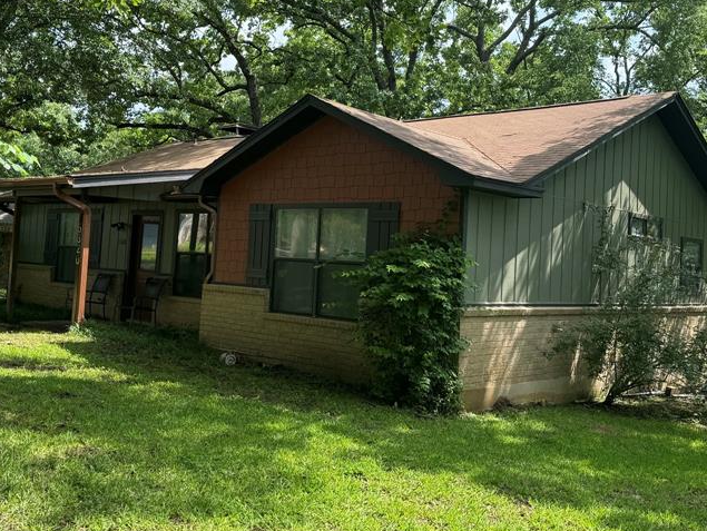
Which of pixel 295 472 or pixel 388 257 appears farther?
pixel 388 257

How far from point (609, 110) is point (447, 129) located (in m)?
2.69

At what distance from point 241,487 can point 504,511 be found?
1869mm

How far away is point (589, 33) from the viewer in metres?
24.2

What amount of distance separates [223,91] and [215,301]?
14949 mm

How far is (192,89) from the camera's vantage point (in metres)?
25.1

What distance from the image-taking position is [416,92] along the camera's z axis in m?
22.1

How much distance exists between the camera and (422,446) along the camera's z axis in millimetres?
6799

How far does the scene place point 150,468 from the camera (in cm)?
540

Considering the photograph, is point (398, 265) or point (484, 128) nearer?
point (398, 265)

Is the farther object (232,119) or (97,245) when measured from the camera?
(232,119)

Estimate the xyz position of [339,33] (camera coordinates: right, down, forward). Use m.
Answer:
(-0.45, -7.18, 21.55)

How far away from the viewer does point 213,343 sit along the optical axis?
11817 mm

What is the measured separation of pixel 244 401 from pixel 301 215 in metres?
3.38

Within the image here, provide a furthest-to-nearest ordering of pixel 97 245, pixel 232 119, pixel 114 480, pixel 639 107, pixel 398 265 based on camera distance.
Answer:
pixel 232 119 > pixel 97 245 > pixel 639 107 > pixel 398 265 > pixel 114 480

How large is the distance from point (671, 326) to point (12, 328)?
37.3 ft

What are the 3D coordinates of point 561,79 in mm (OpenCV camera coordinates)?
(7028, -6276, 23440)

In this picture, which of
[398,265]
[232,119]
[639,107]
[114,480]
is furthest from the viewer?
[232,119]

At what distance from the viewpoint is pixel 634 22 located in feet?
87.2

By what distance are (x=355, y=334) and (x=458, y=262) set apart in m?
1.87

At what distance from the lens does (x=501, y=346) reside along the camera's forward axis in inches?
368

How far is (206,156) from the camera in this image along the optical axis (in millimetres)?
14399

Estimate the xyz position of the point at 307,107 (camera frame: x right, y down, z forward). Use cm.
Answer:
(-66, -229, 1015)
